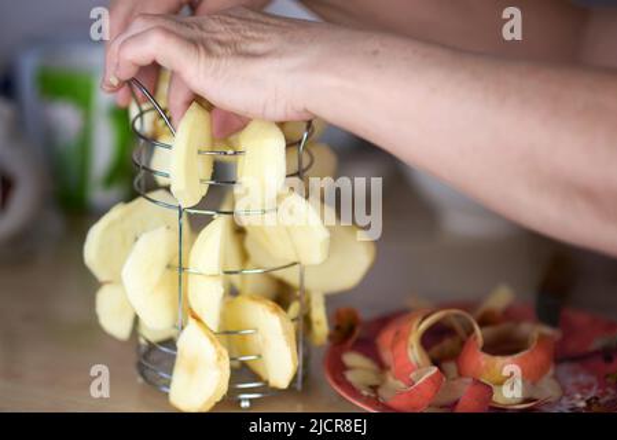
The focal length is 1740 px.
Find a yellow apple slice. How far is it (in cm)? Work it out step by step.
Location: (330, 270)
Edges: (252, 260), (374, 259)
Span in the image = √((374 − 252)² + (260 − 259)²) = 122 px
Actual span ≈ 8.0 cm
Distance = focal length × actual span / span in the image = 1740 × 8.0 / 122 = 114.1 cm
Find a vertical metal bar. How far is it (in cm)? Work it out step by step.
Location: (301, 270)
Edges: (298, 388), (309, 121)
Span in the image = √((309 − 298)² + (388 − 121)²) = 267 px
Actual span ≈ 17.8 cm
Distance = focal length × actual span / span in the image = 1740 × 17.8 / 267 = 116.0 cm
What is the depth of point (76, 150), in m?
1.508
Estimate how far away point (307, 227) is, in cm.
108.6
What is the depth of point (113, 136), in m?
1.501
